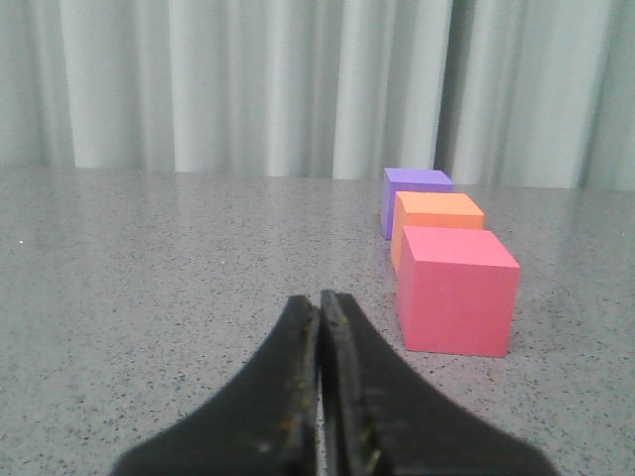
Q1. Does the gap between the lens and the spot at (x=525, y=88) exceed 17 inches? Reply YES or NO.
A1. YES

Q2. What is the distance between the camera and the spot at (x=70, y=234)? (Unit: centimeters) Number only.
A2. 46.1

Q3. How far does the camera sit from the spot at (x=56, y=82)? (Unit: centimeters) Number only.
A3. 68.3

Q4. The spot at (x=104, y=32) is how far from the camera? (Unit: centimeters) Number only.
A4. 65.9

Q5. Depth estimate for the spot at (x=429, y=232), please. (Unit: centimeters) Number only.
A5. 32.6

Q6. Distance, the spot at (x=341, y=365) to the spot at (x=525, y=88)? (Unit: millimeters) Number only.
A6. 708

